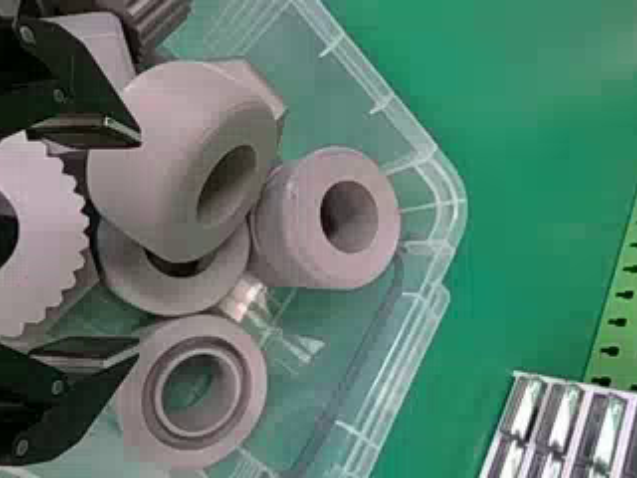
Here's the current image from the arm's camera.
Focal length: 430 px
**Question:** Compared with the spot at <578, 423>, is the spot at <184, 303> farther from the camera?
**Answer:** no

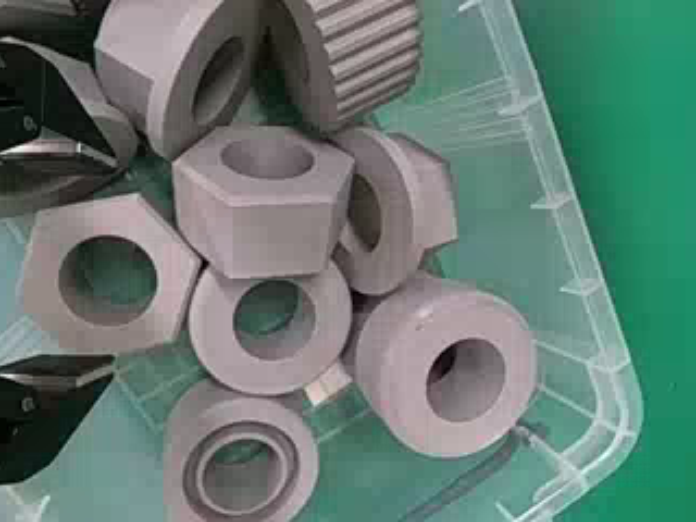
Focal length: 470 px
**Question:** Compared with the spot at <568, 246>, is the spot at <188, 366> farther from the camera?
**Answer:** yes

